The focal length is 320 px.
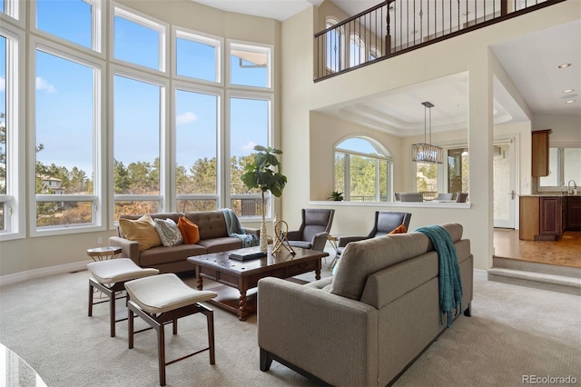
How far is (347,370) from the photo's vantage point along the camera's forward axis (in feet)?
5.59

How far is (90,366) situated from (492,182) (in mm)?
4909

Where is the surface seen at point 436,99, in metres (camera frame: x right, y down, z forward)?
(3.17, -2.05, 6.95)

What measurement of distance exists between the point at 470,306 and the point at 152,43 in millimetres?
6600

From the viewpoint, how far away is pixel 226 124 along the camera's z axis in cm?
680

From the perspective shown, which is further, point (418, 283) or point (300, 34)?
point (300, 34)

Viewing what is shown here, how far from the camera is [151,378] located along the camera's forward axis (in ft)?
6.86

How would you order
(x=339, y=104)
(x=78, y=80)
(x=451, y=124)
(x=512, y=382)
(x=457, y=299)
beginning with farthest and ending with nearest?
1. (x=451, y=124)
2. (x=339, y=104)
3. (x=78, y=80)
4. (x=457, y=299)
5. (x=512, y=382)

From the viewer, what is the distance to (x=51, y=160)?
4.83 m

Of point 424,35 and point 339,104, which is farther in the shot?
point 424,35

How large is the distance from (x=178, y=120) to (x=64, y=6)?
2376mm

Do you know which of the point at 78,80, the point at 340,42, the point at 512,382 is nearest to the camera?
the point at 512,382

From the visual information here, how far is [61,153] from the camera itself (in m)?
4.93

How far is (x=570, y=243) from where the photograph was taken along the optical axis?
19.4 ft

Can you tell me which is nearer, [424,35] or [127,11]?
[127,11]

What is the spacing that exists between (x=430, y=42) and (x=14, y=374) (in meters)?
5.68

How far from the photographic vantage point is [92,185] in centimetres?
526

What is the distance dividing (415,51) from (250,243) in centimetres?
403

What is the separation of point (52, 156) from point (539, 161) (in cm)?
999

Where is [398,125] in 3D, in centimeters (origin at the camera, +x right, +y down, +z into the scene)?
(308, -194, 913)

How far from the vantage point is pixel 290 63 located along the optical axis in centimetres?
709

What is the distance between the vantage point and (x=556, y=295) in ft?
12.2

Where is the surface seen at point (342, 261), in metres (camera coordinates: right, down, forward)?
(0.31, 0.41, 1.91)
